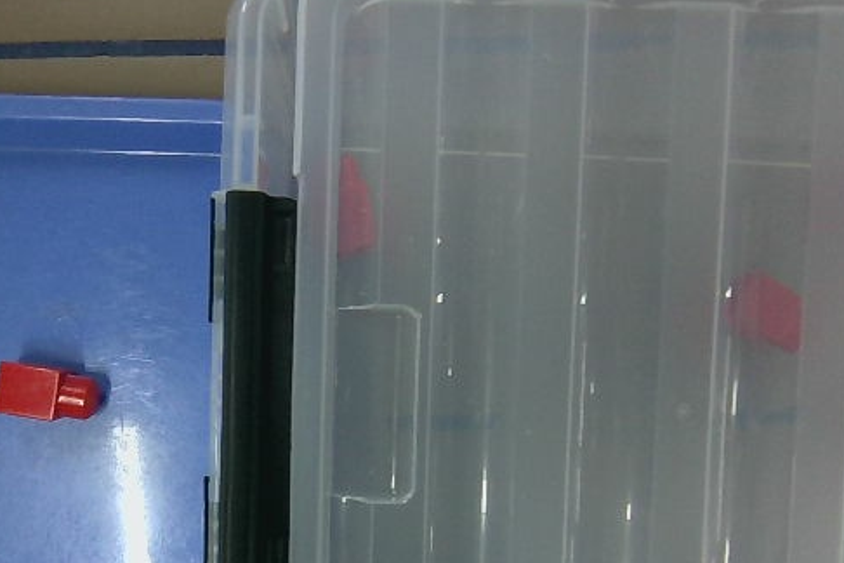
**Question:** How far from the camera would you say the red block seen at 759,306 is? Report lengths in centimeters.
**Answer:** I'd say 34.5 cm.

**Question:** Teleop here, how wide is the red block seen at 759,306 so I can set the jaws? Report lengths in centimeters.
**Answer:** Maybe 3.3 cm.

